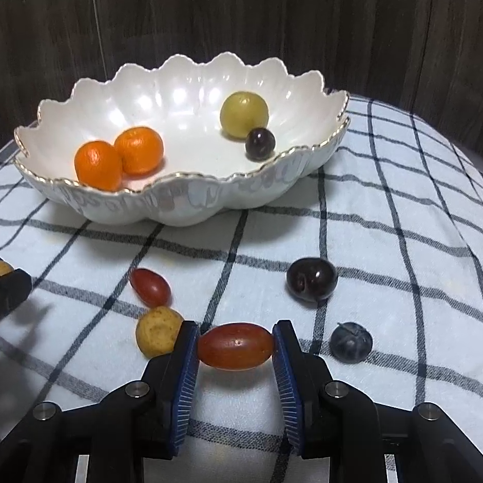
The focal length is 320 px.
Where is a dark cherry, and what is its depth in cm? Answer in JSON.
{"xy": [311, 279], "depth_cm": 16.1}
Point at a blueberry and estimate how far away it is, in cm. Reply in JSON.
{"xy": [352, 341], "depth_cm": 14.1}
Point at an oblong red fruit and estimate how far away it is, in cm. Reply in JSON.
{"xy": [236, 345], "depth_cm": 11.0}
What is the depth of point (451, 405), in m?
0.118
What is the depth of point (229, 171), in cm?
25.7
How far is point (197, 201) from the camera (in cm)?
16.3
